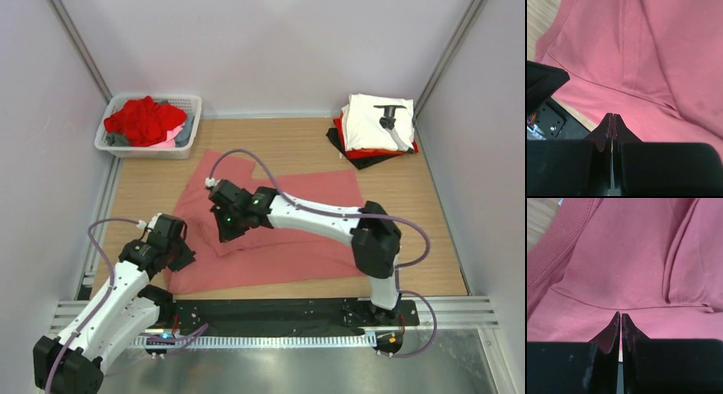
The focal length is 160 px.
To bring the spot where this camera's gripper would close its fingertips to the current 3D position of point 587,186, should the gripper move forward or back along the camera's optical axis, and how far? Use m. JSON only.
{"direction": "back", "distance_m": 0.113}

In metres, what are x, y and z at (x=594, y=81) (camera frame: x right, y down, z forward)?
(-0.051, -0.027, 0.261)

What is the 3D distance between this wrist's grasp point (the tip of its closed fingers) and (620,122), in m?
0.036

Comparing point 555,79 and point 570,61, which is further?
point 570,61

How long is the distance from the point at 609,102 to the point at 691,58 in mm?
137

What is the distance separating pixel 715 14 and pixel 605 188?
0.660 ft

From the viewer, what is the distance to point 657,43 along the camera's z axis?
8.21 inches

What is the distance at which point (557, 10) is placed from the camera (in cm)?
23.6

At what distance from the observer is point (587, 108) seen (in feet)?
0.940

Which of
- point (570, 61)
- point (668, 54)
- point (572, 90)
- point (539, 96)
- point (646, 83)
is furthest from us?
point (572, 90)

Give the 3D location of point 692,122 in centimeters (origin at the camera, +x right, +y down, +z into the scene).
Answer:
(9.7, 3.5, 23.3)

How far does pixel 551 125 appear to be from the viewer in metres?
0.327

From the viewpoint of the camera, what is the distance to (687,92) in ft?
0.720

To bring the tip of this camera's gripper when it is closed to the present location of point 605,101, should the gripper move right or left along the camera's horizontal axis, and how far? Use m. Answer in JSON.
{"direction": "left", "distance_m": 0.021}

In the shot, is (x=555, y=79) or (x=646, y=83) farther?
(x=646, y=83)

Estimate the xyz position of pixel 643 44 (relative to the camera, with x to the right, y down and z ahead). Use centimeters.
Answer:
(2.4, -7.2, 21.5)

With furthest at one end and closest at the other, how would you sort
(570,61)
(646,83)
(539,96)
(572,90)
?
(572,90) → (570,61) → (646,83) → (539,96)

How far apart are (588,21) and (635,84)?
114mm

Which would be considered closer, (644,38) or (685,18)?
(685,18)

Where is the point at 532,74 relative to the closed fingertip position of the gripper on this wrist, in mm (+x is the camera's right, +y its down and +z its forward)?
(-89, -43, 18)

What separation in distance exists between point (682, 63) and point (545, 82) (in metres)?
0.171

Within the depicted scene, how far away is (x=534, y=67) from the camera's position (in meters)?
0.168

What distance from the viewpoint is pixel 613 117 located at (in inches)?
5.02

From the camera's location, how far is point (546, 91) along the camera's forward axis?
188 millimetres

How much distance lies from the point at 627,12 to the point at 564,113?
0.214 meters

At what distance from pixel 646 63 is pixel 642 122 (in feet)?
0.309

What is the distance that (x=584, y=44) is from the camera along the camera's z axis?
0.242 meters
